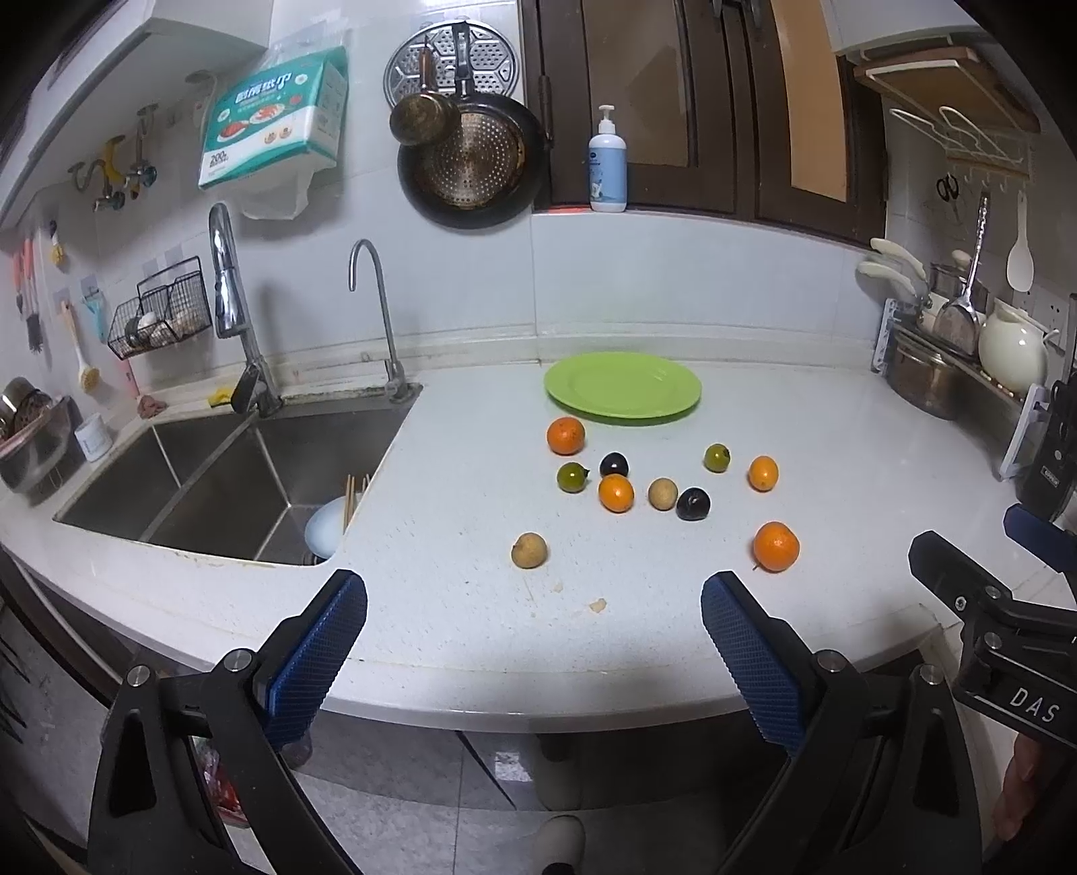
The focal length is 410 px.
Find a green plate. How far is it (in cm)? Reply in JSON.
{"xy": [600, 384], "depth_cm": 57.4}
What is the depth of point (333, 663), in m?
0.081
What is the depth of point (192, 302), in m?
0.563
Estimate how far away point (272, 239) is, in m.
0.549
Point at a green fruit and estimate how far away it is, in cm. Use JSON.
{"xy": [573, 475], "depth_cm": 37.7}
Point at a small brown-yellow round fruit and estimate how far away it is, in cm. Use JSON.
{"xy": [529, 551], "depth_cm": 30.3}
